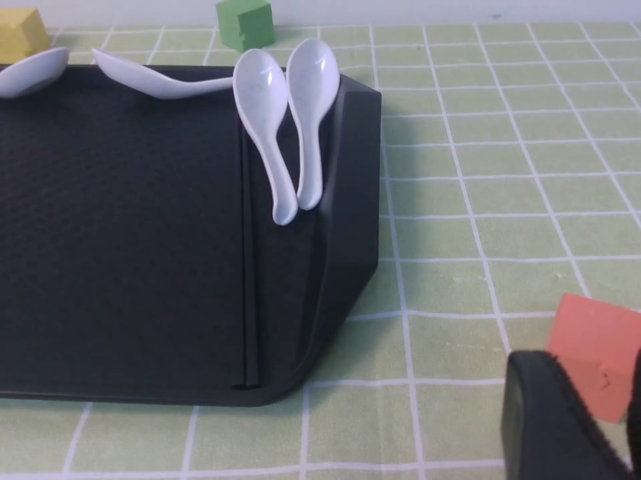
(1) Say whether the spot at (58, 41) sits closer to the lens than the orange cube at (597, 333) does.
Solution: No.
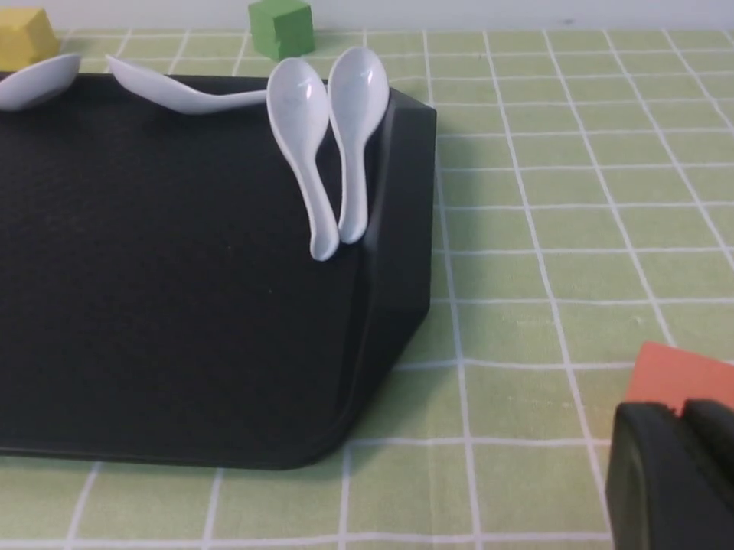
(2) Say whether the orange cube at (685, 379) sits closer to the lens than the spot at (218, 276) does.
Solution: Yes.
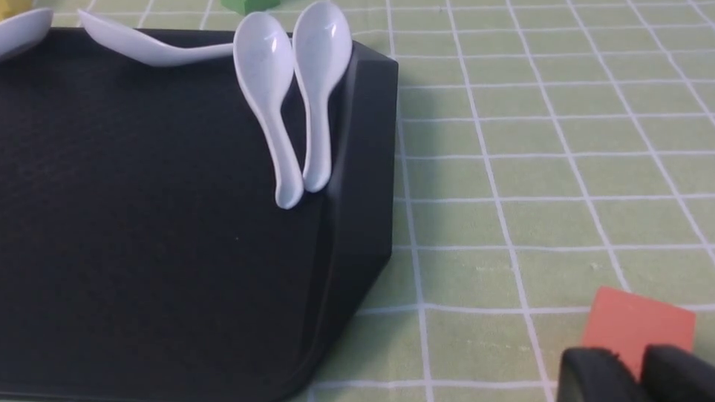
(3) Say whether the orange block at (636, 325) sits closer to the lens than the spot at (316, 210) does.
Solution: Yes.
